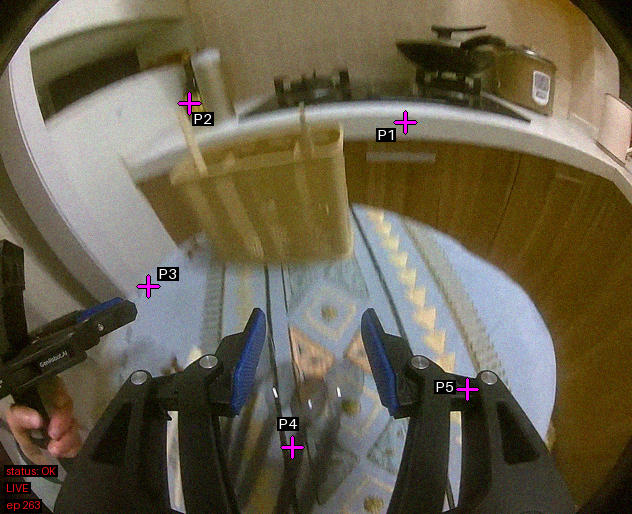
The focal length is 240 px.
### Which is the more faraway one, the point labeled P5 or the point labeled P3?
point labeled P3

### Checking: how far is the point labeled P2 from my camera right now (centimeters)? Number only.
65.2

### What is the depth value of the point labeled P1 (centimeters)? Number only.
37.1

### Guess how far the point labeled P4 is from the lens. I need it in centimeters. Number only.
16.7

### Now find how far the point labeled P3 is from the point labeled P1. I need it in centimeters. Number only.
52.9

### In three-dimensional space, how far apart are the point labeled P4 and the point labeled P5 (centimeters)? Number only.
17.6

